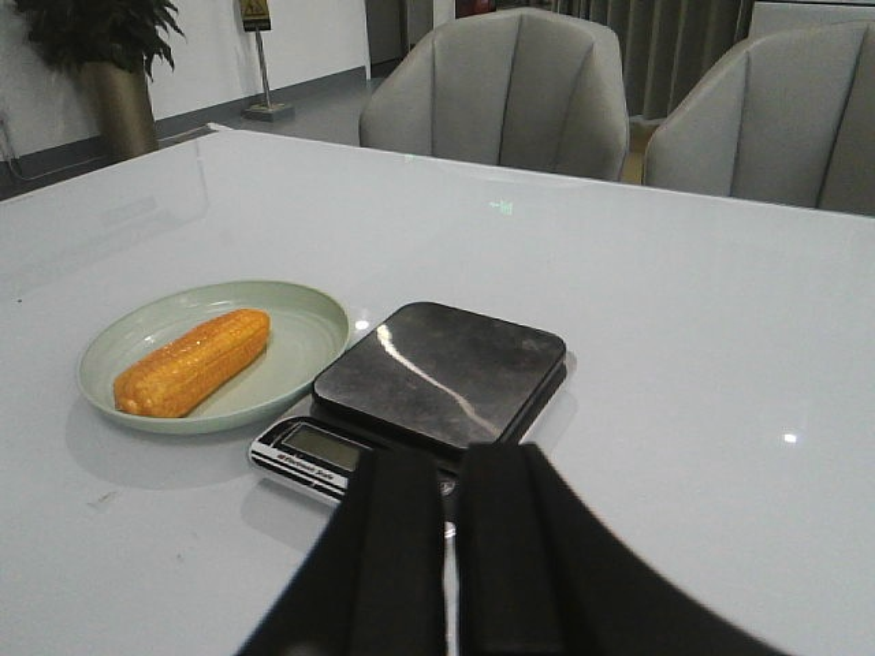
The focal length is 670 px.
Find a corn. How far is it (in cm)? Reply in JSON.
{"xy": [189, 368], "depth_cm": 46.2}
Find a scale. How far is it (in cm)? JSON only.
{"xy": [445, 379], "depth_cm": 44.2}
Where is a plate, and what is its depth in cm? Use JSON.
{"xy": [311, 331], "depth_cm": 55.8}
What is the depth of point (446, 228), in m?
0.775
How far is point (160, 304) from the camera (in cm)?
57.2
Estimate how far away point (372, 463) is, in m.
0.107
